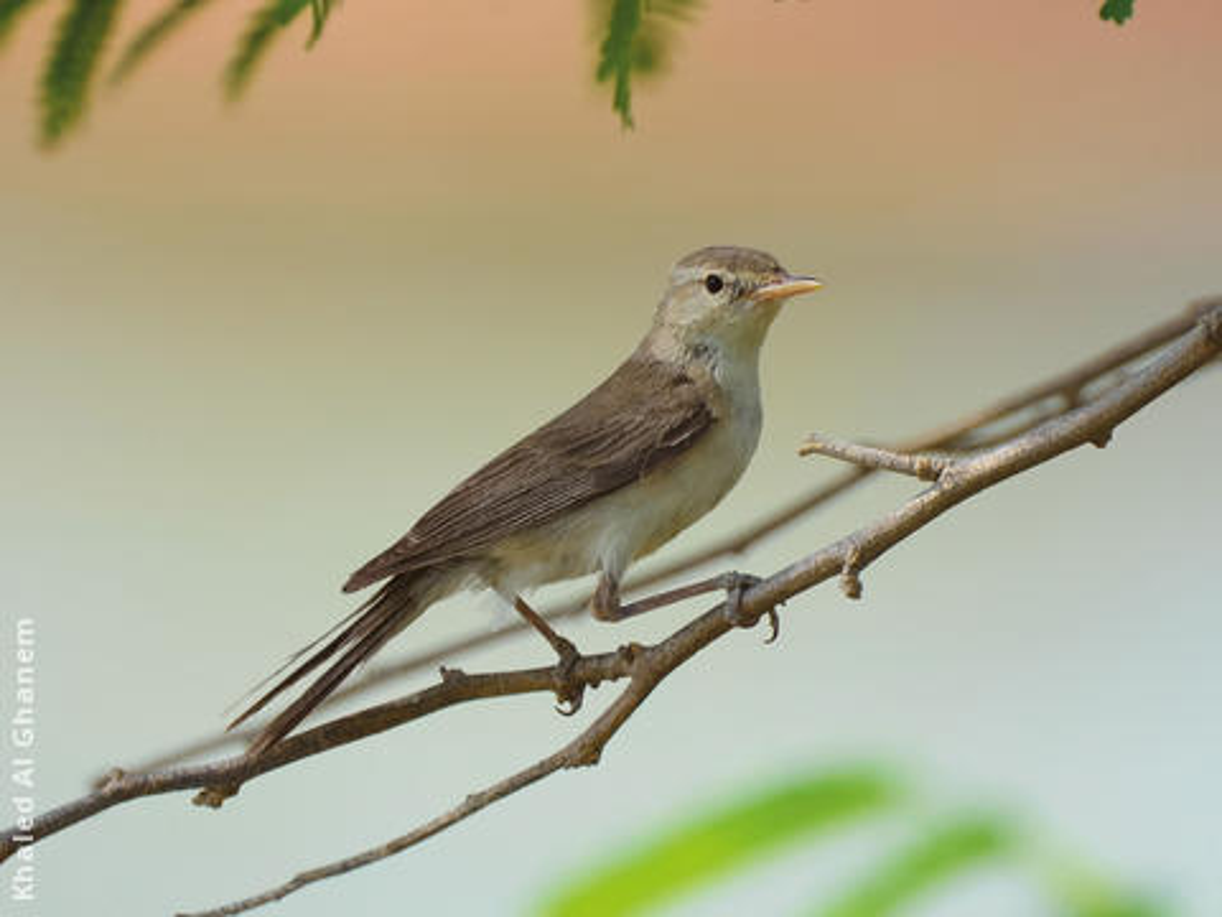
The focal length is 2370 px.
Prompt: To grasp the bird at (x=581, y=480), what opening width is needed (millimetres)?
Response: 40 millimetres

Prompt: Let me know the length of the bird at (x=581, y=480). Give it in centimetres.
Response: 13.5 centimetres

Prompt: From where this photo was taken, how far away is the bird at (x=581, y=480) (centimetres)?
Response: 43.3 centimetres

